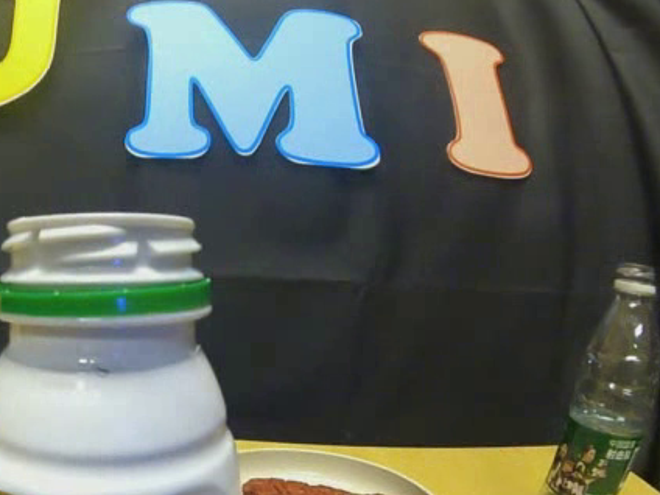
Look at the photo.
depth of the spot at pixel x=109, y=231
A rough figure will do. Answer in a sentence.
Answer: From the viewpoint of this photo, the spot at pixel x=109, y=231 is 7 centimeters away.
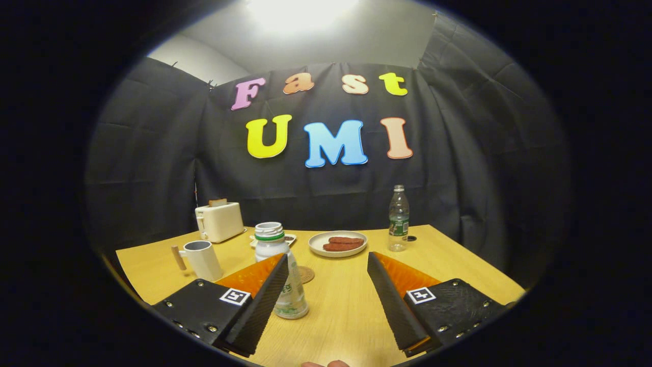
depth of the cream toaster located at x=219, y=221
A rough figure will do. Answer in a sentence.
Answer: From the viewpoint of this photo, the cream toaster located at x=219, y=221 is 57 centimeters away.
